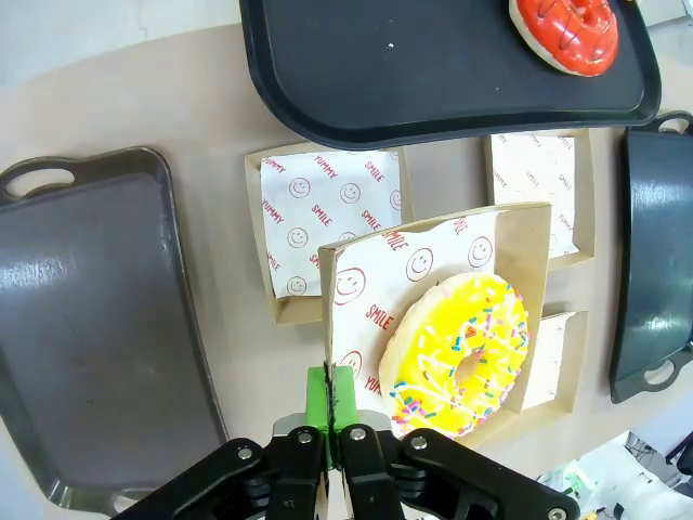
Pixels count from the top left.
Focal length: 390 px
[INFO] the yellow donut at x=460, y=351 distance from the box at x=538, y=282 (metres): 0.064
[INFO] the box at x=538, y=282 camera distance (metres): 0.198
[INFO] lens-to-yellow donut at x=460, y=351 distance (metres): 0.177
[INFO] Distance (the surface at x=144, y=252, the surface at x=543, y=43) (metres): 0.352
[INFO] the surface at x=304, y=195 distance from lens (metres): 0.339
[INFO] the surface at x=543, y=43 range from camera (metres): 0.193
